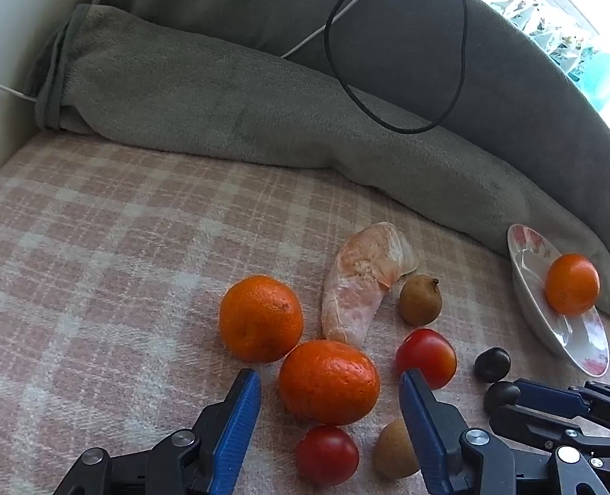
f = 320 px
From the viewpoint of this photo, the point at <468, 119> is 10.0 inches away.
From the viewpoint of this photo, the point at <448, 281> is 9.0 inches away.
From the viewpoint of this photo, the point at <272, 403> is 4.9 inches away.
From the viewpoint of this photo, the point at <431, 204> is 10.4 inches away.
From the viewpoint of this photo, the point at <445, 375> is 5.6 inches away.
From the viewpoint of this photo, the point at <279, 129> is 8.7 inches away.
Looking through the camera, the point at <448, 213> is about 10.5 inches away.
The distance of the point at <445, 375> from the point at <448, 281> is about 4.0 inches.
